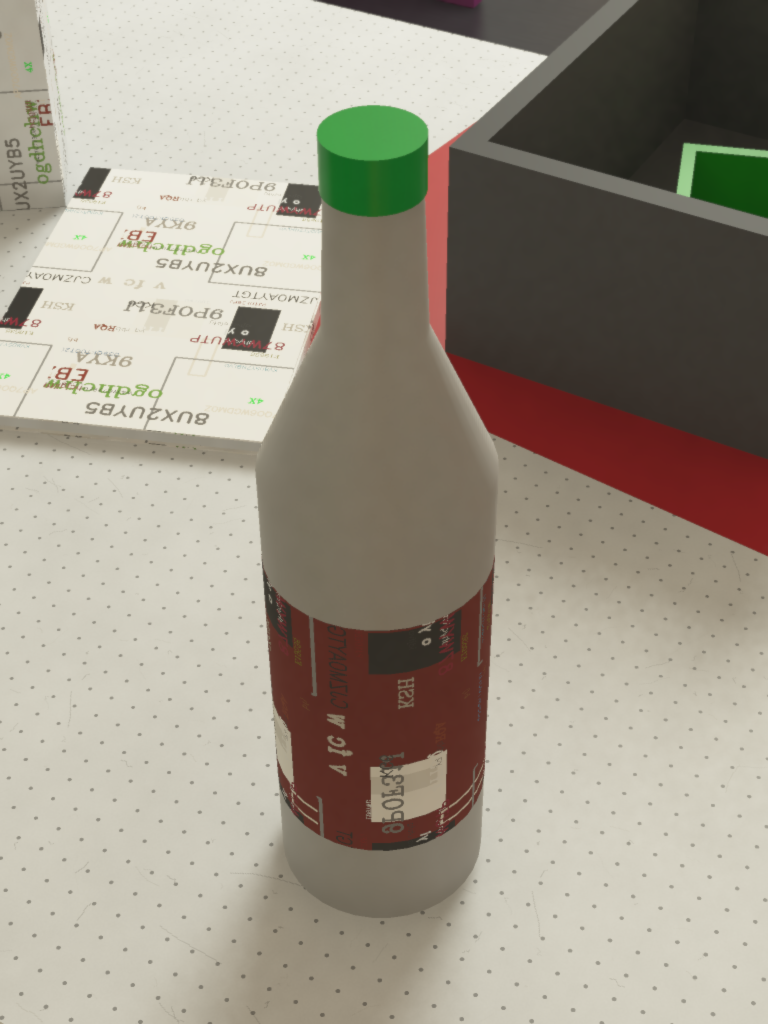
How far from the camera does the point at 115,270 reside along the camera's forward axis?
93.4cm

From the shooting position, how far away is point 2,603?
2.470ft

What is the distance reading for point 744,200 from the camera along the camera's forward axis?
3.137 feet

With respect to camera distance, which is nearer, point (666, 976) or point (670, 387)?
point (666, 976)

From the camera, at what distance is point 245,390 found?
0.852 m

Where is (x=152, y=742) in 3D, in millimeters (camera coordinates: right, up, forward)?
(-94, -93, 692)

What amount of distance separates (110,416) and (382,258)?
0.395 m

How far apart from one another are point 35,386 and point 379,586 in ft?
1.283

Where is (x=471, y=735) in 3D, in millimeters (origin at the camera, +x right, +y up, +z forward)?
(30, -77, 585)

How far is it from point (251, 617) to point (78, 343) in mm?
216

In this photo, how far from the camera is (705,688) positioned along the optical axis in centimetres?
71.2

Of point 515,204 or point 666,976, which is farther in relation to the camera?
point 515,204

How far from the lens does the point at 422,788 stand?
0.583 m

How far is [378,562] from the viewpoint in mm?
509

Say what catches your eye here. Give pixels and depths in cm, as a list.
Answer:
- bottle (378, 553): 50.7 cm

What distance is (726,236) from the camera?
761mm

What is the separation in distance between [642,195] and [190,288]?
265 mm
